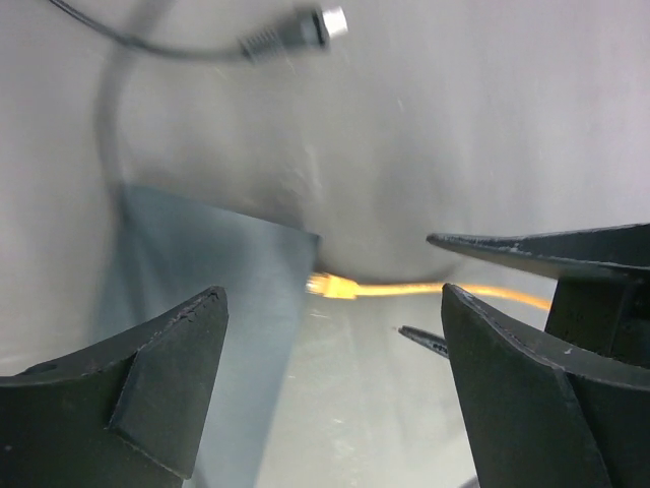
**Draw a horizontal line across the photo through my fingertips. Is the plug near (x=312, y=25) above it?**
Yes.

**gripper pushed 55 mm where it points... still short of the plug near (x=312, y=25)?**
yes

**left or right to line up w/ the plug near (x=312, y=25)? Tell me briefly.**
I'd say left.

